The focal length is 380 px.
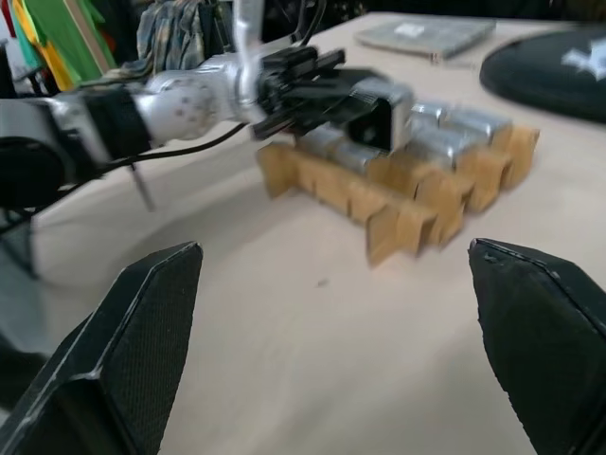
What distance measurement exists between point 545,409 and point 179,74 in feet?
1.08

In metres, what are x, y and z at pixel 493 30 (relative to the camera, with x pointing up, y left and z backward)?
(0.296, -0.296, -0.571)

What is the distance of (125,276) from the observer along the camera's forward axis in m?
0.07

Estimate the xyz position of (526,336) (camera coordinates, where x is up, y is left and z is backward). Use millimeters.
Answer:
(-22, -45, -74)

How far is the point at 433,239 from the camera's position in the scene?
0.863 ft

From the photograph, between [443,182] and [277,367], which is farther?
[443,182]

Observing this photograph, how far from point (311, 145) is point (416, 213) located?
12.7 cm

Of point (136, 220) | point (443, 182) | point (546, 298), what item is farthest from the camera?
point (136, 220)

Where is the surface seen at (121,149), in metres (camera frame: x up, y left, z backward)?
(0.059, 0.138, -0.290)

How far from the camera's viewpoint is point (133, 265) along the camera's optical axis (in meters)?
0.08

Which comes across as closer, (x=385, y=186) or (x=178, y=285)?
(x=178, y=285)

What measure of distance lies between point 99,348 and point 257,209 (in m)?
0.30

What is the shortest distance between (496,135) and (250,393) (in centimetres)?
25.7

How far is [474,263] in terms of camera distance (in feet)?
0.32

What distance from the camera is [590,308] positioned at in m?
0.06

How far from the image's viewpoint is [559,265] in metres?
0.07

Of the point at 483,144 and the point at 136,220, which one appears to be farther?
the point at 136,220

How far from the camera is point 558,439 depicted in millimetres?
66

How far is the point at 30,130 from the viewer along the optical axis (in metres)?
0.25

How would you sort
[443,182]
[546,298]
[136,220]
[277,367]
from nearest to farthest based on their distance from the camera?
[546,298] → [277,367] → [443,182] → [136,220]

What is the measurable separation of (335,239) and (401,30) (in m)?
0.50

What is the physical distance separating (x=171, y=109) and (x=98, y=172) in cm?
7.5

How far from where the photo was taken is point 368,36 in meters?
0.66
